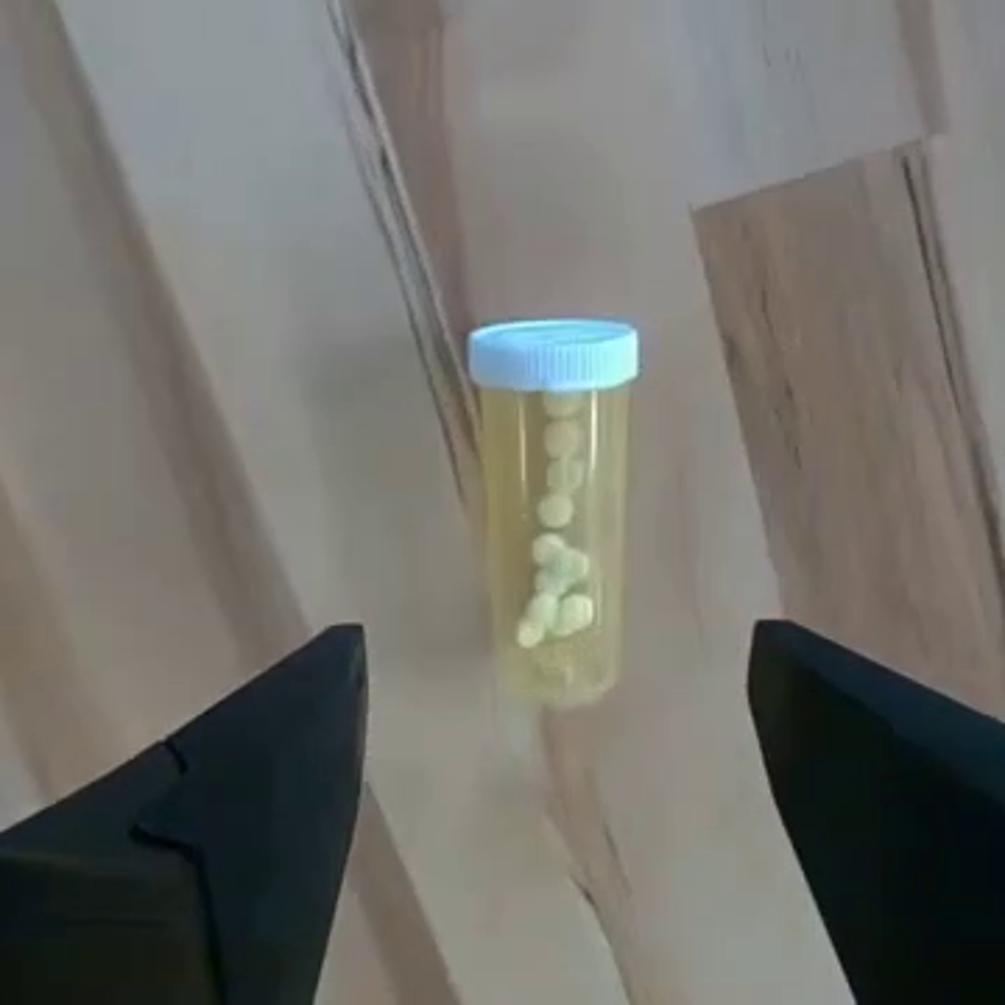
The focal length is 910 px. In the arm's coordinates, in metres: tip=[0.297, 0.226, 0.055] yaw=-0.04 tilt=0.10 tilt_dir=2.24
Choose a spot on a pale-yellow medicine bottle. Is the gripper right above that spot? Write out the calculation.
Pale-yellow medicine bottle: at (559, 517)
Spot straight below the gripper: (568, 527)
Offset right in the picture ≈ -0.001 m
Offset up in the picture ≈ 0.001 m
Picture right, in the arm's axes = (cos(yaw), sin(yaw)) = (cos(-0.04), sin(-0.04)) = (0.999, -0.040)
Picture up, in the arm's axes = (-sin(yaw), cos(yaw)) = (0.040, 0.999)
Move = offset right * picture right + offset up * picture up = -0.001 * (0.999, -0.040) + 0.001 * (0.040, 0.999) = (-0.001, 0.001) m
Target = tip + move = (0.297, 0.226) + (-0.001, 0.001) = (0.296, 0.227) m
Length of the move = sqrt((-0.001)^2 + 0.001^2) = 0.001 m
Lined up (within 0.02 m)? 0.001 < 0.02, so yes
